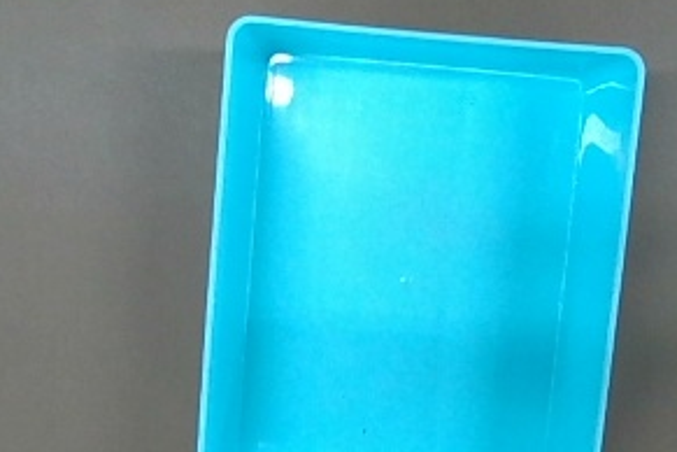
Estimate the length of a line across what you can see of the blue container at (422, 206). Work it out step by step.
Physical span ~ 24.6 cm
Edges: (210, 282), (615, 316)
Span in the image = sqrt((615 - 210)**2 + (316 - 282)**2) = 406 px
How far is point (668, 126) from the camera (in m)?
0.622
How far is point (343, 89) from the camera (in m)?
0.619
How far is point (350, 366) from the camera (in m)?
0.639
